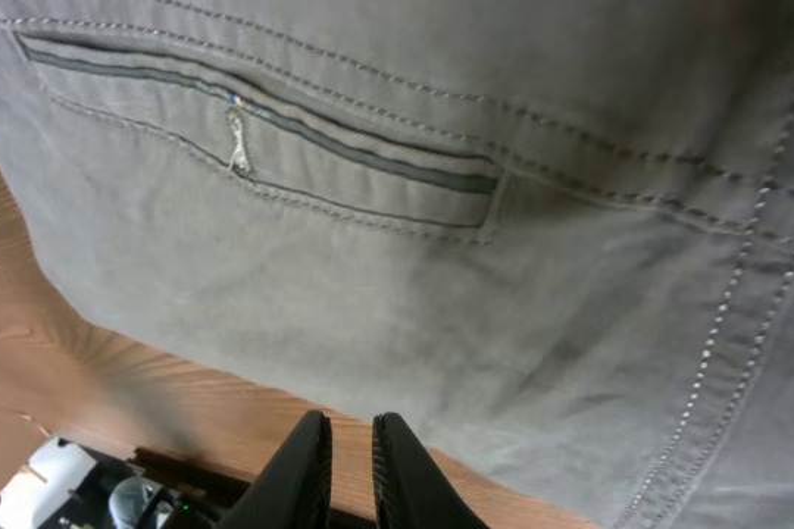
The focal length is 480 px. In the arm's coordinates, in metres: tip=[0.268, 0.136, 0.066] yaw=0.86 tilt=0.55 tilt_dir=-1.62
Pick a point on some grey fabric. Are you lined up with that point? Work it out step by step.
Grey fabric: pixel (581, 331)
Going straight down, the gripper lands at: (435, 271)
Offset right in the image ~ 0.039 m
Offset up in the image ~ -0.004 m
Image right, in the arm's axes = (cos(yaw), sin(yaw)) = (cos(0.86), sin(0.86)) = (0.652, 0.758)
Image up, in the arm's axes = (-sin(yaw), cos(yaw)) = (-0.758, 0.652)
Move = offset right * image right + offset up * image up = 0.039 * (0.652, 0.758) + (-0.004) * (-0.758, 0.652) = (0.028, 0.027) m
Goal = tip + move = (0.268, 0.136) + (0.028, 0.027) = (0.296, 0.163) m
Length of the move = sqrt(0.028**2 + 0.027**2) = 0.039 m
Lined up (within 0.02 m)? 0.039 >= 0.02, so no
